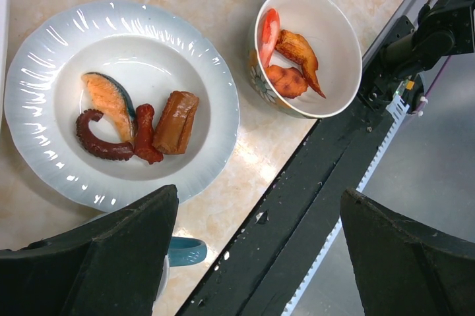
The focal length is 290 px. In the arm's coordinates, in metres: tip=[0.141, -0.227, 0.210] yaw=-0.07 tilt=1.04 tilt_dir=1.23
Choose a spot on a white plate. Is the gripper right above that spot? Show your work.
White plate: pixel (124, 39)
Going straight down, the gripper lands at: (190, 192)
Offset right in the image ~ -0.071 m
Offset up in the image ~ 0.152 m
Image right, in the arm's axes = (cos(yaw), sin(yaw)) = (cos(-0.07), sin(-0.07)) = (0.998, -0.070)
Image up, in the arm's axes = (-sin(yaw), cos(yaw)) = (0.070, 0.998)
Move = offset right * image right + offset up * image up = -0.071 * (0.998, -0.070) + 0.152 * (0.070, 0.998) = (-0.060, 0.157) m
New position = tip + move = (0.141, -0.227) + (-0.060, 0.157) = (0.081, -0.070) m
Length of the move = sqrt((-0.060)**2 + 0.157**2) = 0.168 m
Lined up (within 0.02 m)? 0.168 >= 0.02, so no
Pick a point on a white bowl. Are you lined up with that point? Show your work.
White bowl: pixel (314, 19)
Going straight down, the gripper lands at: (190, 192)
Offset right in the image ~ 0.153 m
Offset up in the image ~ 0.225 m
Image right, in the arm's axes = (cos(yaw), sin(yaw)) = (cos(-0.07), sin(-0.07)) = (0.998, -0.070)
Image up, in the arm's axes = (-sin(yaw), cos(yaw)) = (0.070, 0.998)
Move = offset right * image right + offset up * image up = 0.153 * (0.998, -0.070) + 0.225 * (0.070, 0.998) = (0.168, 0.214) m
New position = tip + move = (0.141, -0.227) + (0.168, 0.214) = (0.309, -0.013) m
Length of the move = sqrt(0.168**2 + 0.214**2) = 0.272 m
Lined up (within 0.02 m)? 0.272 >= 0.02, so no
